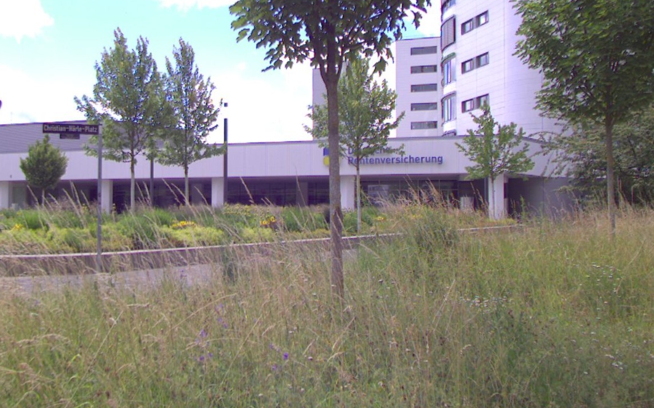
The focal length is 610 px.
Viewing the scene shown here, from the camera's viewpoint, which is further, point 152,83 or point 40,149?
point 40,149

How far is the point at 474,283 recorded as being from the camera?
24.9 feet

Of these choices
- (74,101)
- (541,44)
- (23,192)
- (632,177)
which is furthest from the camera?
(23,192)

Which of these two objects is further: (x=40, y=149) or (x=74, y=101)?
(x=40, y=149)

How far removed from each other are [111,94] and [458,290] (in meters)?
14.4

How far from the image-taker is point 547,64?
1312cm

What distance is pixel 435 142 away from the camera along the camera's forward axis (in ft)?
141

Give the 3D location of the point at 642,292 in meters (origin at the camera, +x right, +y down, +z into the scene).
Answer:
(3.29, 0.90, 7.17)

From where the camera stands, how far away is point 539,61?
13128 millimetres

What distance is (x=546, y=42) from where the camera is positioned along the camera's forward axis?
12677mm

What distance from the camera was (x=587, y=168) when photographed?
20902mm

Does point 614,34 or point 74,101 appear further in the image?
point 74,101

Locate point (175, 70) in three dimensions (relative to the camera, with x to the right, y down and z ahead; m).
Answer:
(-5.74, -4.88, 22.45)

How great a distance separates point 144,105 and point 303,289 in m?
13.8

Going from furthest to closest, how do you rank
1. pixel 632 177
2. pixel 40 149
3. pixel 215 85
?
pixel 40 149 → pixel 215 85 → pixel 632 177

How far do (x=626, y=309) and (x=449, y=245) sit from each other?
263cm

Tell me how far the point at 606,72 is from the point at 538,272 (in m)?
5.94

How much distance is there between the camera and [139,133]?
19846mm

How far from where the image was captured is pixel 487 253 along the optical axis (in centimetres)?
806

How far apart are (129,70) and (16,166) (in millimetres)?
34665

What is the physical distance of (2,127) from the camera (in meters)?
57.8

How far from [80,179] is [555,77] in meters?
44.6

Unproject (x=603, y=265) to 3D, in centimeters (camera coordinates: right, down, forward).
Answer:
(314, 69, 774)
